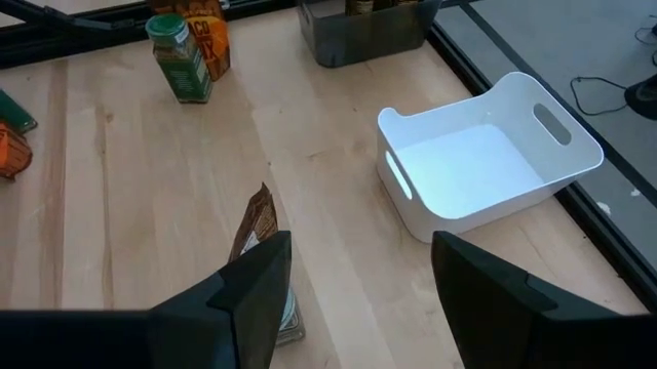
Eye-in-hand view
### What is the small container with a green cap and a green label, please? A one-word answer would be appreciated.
Jar

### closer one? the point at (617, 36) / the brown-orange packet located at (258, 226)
The brown-orange packet located at (258, 226).

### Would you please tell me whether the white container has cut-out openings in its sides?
Yes, it does.

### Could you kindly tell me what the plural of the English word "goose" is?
It is "geese".

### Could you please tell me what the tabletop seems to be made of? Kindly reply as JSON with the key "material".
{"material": "wood"}

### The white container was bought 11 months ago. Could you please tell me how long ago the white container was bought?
The white container was bought 11 months ago.

